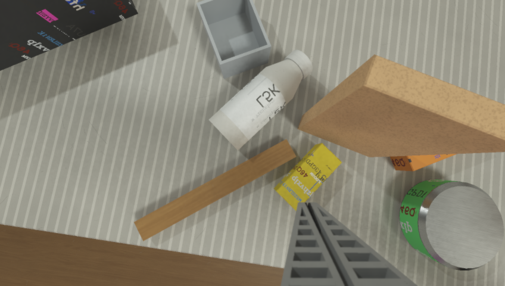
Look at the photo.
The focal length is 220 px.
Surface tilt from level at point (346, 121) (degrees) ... 90
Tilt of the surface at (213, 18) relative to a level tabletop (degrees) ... 90
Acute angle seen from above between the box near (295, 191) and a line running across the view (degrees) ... 46
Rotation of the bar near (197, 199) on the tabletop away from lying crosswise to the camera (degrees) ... 29
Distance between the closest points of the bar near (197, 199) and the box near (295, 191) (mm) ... 8
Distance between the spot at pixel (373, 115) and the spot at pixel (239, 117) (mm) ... 111
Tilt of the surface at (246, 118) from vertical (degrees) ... 71
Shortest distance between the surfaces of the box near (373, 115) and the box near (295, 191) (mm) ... 9
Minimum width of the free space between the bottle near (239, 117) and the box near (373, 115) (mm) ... 21
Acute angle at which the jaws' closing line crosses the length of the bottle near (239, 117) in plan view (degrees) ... 44
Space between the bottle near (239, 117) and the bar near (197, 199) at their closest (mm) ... 15
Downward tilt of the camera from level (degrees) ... 85
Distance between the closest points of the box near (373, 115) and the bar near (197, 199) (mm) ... 19
